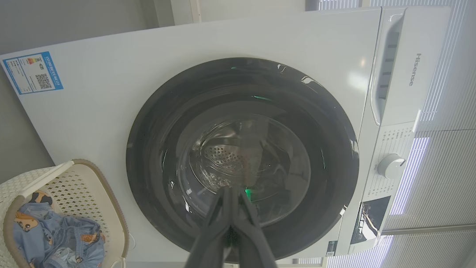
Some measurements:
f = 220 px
true width of the round control knob ... 0.046 metres.
the round control knob depth (from camera) ... 0.426 metres.
